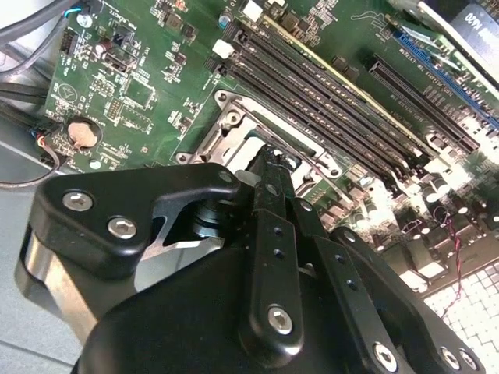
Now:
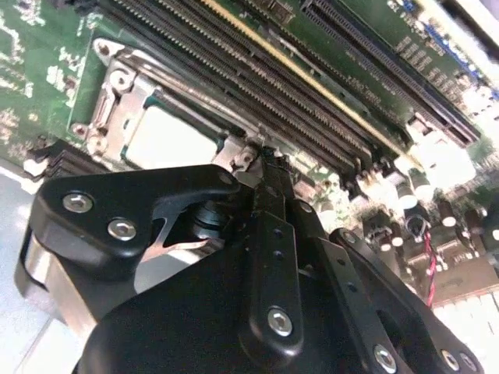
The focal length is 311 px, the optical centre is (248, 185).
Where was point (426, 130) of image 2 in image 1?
[442, 145]
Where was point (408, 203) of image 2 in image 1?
[433, 199]
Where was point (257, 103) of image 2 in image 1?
[329, 131]
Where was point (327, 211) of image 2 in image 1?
[372, 211]
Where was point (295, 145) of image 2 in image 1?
[352, 160]
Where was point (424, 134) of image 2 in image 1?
[441, 148]
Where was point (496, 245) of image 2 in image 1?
[497, 225]
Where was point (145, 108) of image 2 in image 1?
[245, 139]
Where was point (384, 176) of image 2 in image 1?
[420, 178]
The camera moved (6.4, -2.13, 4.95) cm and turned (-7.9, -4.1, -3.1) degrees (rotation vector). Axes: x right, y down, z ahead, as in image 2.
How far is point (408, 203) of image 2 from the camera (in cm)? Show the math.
Match in image 1: (433, 199)
Lens distortion: small
Corrected for the turn = (433, 199) rotated by (7.9, 4.1, 3.1) degrees = (465, 167)
Disparity in x = 465 - 408 = 57 px
Pixels from centre = 465 - 248 = 217 px
Depth = (focal length * move right - pixels from centre * move ahead) / disparity = (311 * 6.4 - 217 * 4.95) / 57 = (1990.4 - 1074.15) / 57 = 916.25 / 57 = 16.1 cm
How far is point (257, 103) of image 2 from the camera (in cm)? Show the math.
Match in image 1: (329, 131)
Lens distortion: small
Corrected for the turn = (329, 131) rotated by (7.9, 4.1, 3.1) degrees = (361, 89)
Disparity in x = 361 - 257 = 104 px
Pixels from centre = 361 - 248 = 113 px
Depth = (focal length * move right - pixels from centre * move ahead) / disparity = (311 * 6.4 - 113 * 4.95) / 104 = (1990.4 - 559.35) / 104 = 1431.05 / 104 = 13.8 cm
